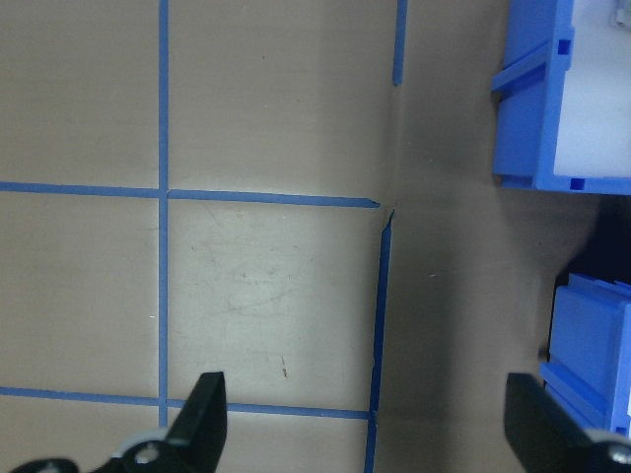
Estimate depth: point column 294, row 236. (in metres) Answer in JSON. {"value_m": 0.487}
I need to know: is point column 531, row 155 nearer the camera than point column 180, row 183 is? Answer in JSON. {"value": true}
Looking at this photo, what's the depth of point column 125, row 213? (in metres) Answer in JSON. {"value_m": 0.491}
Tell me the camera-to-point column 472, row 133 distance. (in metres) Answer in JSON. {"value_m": 0.465}
